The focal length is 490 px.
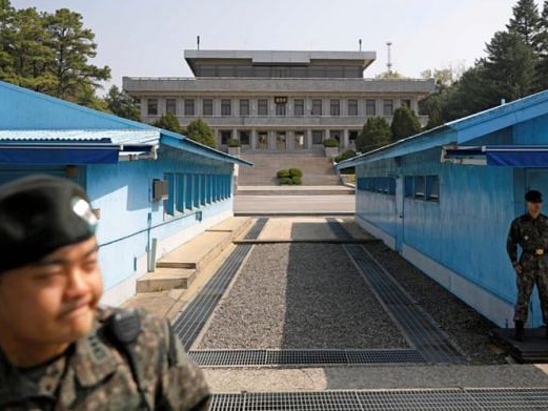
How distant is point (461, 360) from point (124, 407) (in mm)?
5423

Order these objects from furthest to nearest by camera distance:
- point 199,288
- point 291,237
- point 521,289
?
point 291,237 > point 199,288 > point 521,289

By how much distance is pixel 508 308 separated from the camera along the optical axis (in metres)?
6.79

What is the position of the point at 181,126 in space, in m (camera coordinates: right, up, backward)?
(-10.35, 8.81, -54.36)

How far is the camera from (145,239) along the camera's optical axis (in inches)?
382

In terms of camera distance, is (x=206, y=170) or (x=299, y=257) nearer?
(x=299, y=257)

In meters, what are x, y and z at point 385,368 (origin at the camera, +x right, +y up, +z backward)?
(1.22, -1.79, -5.40)

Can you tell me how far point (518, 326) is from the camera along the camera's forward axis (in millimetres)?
6022

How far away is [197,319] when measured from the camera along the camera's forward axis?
7.73 metres

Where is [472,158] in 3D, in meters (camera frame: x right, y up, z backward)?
(2.62, 0.62, -6.54)

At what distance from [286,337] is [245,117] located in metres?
52.2

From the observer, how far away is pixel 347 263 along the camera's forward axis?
12534 mm

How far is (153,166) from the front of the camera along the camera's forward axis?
10276 millimetres

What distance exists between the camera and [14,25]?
4187 centimetres

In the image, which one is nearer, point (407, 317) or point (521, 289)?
point (521, 289)

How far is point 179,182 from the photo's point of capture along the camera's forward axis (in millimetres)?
13316

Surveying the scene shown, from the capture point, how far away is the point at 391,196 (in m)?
14.6

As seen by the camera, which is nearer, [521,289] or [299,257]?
[521,289]

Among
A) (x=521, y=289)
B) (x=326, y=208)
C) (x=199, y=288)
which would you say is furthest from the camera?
(x=326, y=208)

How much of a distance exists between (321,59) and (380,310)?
59.6 m

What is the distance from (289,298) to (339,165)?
1385 centimetres

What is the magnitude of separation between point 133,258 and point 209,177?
10.2 metres

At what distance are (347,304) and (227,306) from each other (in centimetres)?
209
